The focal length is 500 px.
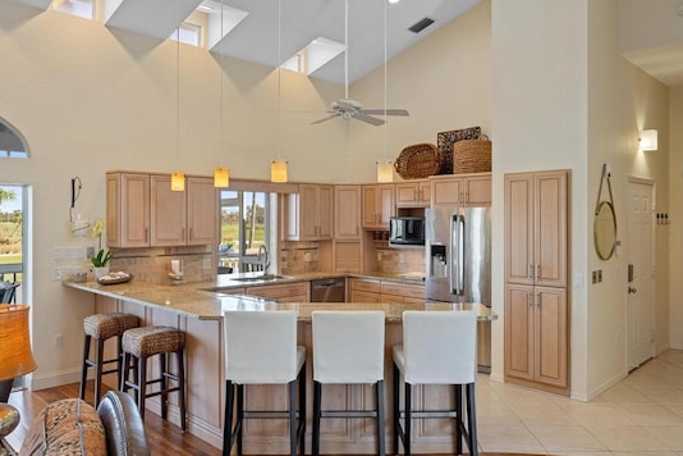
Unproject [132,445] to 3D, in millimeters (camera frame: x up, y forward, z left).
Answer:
(-673, 1550, 649)

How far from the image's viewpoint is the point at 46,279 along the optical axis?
5.02 m

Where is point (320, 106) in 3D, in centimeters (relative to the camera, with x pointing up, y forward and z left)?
(180, 738, 31)

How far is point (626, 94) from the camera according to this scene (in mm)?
5164

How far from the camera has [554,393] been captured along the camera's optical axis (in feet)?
15.2

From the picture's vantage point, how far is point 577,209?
4.51 meters

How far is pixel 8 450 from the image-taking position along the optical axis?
2219 millimetres

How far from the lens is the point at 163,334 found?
12.4ft

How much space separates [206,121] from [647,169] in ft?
17.3

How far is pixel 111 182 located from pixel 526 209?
4291 millimetres

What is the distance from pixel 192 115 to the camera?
604 centimetres

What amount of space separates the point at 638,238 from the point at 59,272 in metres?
6.27

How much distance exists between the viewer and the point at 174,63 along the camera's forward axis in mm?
5851

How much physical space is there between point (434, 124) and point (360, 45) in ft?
4.82

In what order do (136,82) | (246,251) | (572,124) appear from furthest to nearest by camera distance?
(246,251) > (136,82) > (572,124)

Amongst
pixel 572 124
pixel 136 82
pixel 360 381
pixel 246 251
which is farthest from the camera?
pixel 246 251

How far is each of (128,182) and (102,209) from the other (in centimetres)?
43

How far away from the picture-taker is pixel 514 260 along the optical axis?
4.91 m

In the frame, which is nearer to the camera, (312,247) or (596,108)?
(596,108)

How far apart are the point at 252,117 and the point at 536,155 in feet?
12.0

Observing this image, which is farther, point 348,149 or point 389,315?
point 348,149

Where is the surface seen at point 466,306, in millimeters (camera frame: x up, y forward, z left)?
(-567, 3575, -899)

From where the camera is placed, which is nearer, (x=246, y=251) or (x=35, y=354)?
(x=35, y=354)
